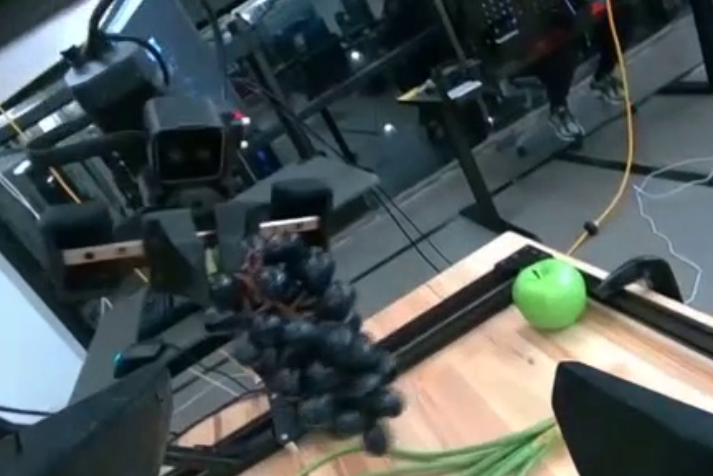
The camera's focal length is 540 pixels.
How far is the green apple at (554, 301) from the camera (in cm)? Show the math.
True size ≈ 8.2 cm
Edge pixels: (535, 263), (567, 327)
Apparent size = √((567 - 535)² + (327 - 263)²) = 72 px
Depth = focal length × true size / apparent size = 540 × 8.2 / 72 = 61.5 cm
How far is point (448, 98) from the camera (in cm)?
231.8
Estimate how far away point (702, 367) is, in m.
0.49
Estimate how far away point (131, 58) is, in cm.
35.6
